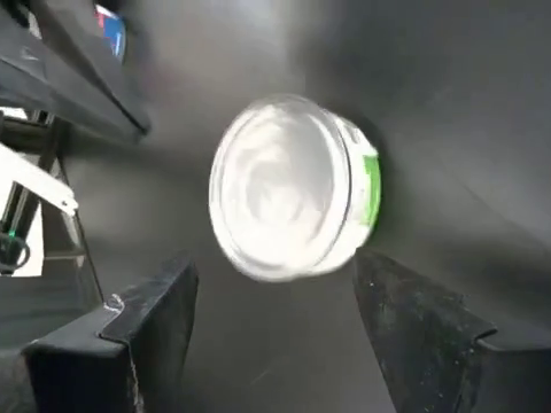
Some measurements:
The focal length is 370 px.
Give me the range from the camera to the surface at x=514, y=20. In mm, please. Estimated at 148mm.
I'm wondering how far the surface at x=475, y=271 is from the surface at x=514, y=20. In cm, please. Looks like 9.7cm.
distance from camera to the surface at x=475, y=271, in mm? I'd say 152mm.
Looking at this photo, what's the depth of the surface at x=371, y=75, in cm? The camera is 18.5cm from the surface at x=371, y=75.
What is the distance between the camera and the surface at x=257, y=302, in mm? About 227mm.
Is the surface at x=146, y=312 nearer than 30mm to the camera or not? Nope
